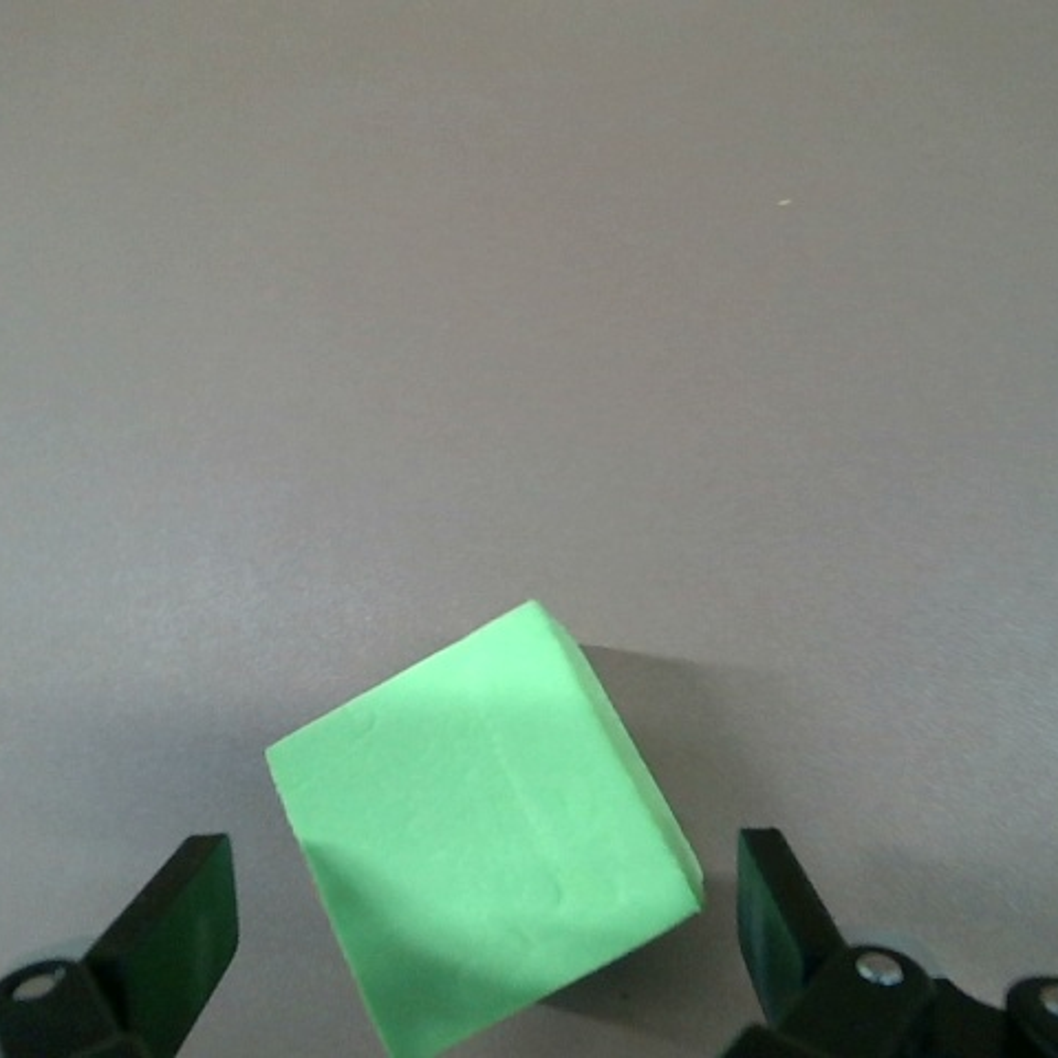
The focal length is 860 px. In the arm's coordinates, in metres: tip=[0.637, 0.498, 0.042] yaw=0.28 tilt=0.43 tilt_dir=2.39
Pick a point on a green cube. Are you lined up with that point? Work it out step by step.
Green cube: at (479, 865)
Where the gripper would land: (489, 842)
Error right in the picture ≈ 0.004 m
Error up in the picture ≈ -0.002 m
Picture right, in the arm's axes = (cos(yaw), sin(yaw)) = (cos(0.28), sin(0.28)) = (0.961, 0.276)
Picture up, in the arm's axes = (-sin(yaw), cos(yaw)) = (-0.276, 0.961)
Move = error right × picture right + error up × picture up = 0.004 × (0.961, 0.276) + (-0.002) × (-0.276, 0.961) = (0.004, -0.001) m
Goal = tip + move = (0.637, 0.498) + (0.004, -0.001) = (0.641, 0.497) m
Distance to move = √(0.004² + (-0.001)²) = 0.004 m
Lined up (within 0.02 m)? 0.004 < 0.02, so yes
